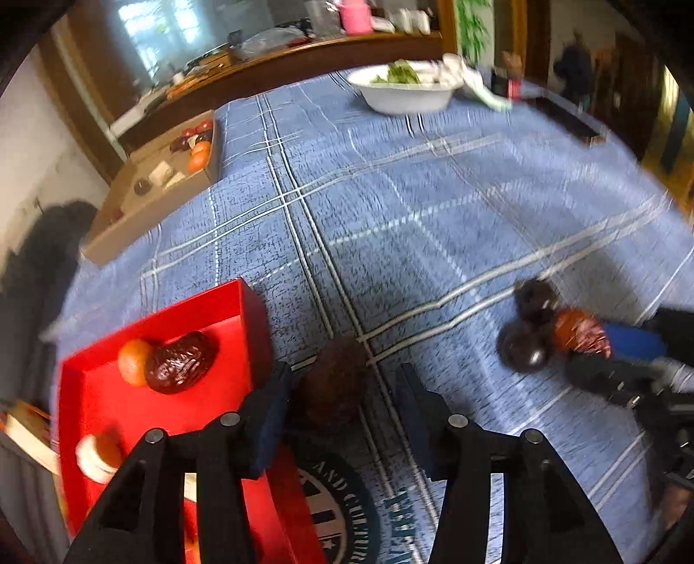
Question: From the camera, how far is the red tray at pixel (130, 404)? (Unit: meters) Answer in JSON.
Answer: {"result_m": 0.143}

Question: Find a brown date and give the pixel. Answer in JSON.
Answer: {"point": [333, 382]}

